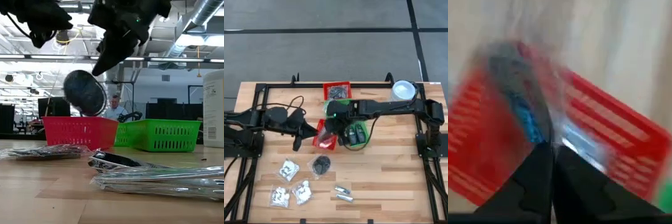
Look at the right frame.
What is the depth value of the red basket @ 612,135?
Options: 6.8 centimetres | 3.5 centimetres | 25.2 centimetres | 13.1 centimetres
25.2 centimetres
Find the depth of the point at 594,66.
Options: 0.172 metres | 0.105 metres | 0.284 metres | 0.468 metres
0.284 metres
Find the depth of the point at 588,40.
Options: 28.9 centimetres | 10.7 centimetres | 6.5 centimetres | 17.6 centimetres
28.9 centimetres
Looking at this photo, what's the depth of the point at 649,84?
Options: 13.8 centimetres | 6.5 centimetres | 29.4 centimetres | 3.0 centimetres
29.4 centimetres
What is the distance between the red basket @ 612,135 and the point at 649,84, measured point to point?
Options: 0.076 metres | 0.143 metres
0.076 metres
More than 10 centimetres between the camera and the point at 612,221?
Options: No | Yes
No
